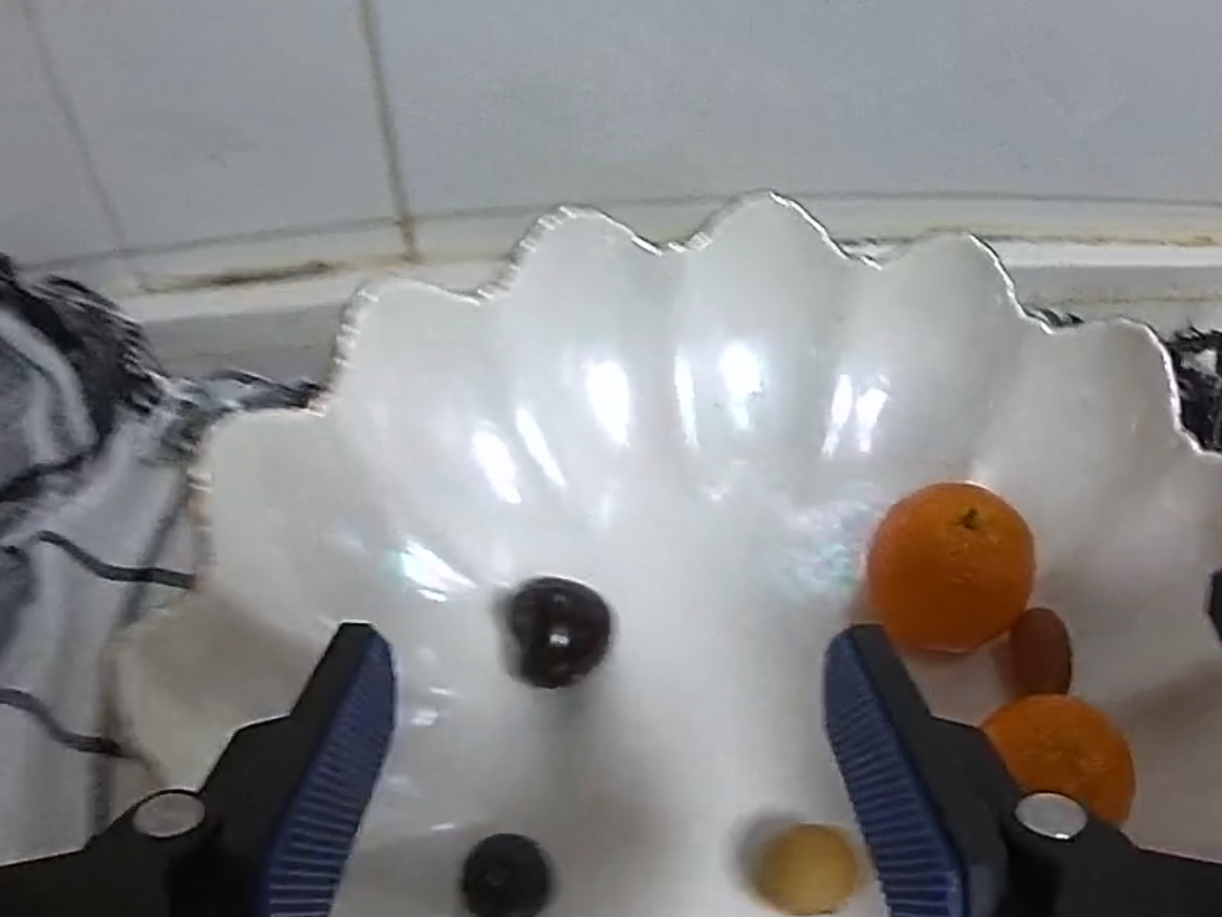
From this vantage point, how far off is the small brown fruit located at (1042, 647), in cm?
21.7 cm
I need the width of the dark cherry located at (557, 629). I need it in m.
0.027 m
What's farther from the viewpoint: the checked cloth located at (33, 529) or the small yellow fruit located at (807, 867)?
the checked cloth
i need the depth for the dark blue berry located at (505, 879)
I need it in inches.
7.2 in
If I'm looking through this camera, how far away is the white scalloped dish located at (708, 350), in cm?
27.7 cm
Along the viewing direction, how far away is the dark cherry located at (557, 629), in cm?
21.9 cm
